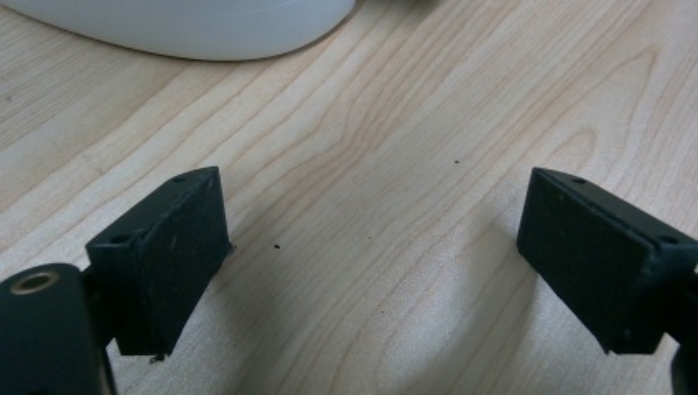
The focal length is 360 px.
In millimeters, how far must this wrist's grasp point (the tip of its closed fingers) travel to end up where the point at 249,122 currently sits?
50

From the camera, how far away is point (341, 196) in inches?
4.18

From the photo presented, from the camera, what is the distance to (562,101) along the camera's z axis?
0.12 m

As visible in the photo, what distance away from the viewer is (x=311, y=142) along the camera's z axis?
0.11m

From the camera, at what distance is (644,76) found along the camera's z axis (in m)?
0.13

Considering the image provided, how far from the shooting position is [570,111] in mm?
119

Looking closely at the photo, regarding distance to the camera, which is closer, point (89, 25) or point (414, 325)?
point (414, 325)

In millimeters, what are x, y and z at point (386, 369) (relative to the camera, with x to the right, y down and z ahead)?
(9, 42, 88)

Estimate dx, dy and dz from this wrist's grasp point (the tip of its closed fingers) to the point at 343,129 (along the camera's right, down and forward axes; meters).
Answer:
(-0.012, -0.024, 0.004)

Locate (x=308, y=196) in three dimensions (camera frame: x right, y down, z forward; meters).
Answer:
(-0.012, 0.000, 0.106)

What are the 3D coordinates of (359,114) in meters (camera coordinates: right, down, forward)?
(0.003, -0.028, 0.118)

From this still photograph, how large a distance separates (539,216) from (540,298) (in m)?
0.03

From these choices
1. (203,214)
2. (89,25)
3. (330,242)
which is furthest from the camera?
(89,25)

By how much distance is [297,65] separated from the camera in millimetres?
126

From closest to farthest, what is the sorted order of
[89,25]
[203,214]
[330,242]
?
[203,214]
[330,242]
[89,25]

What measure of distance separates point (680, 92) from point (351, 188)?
0.12 metres

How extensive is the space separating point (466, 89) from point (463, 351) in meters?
0.08

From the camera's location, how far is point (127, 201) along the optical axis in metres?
0.10

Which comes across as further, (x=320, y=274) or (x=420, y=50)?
(x=420, y=50)

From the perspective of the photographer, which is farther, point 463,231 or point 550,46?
point 550,46

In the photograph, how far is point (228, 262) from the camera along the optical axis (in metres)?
0.10

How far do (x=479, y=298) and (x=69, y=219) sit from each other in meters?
0.12

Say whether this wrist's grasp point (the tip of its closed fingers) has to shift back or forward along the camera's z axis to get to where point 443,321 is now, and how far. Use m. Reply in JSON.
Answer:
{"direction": "back", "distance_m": 0.019}

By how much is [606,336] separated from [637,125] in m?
0.09

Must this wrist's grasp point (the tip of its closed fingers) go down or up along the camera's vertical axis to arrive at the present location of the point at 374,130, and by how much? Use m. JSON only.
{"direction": "up", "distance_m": 0.024}

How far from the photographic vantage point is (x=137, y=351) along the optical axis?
0.06 m
